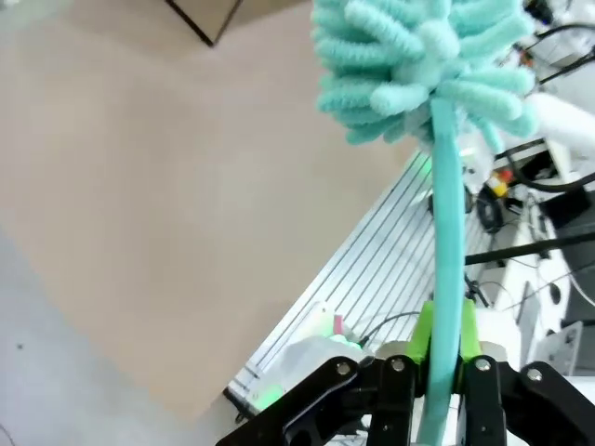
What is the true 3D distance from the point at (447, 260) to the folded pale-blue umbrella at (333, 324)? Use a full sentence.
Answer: I can't spot any folded pale-blue umbrella.
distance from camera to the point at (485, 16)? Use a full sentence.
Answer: The point at (485, 16) is at a depth of 10.3 cm.
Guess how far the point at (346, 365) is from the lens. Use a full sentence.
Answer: The z-distance from the camera to the point at (346, 365) is 10.4 cm.
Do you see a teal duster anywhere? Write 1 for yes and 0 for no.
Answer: 1
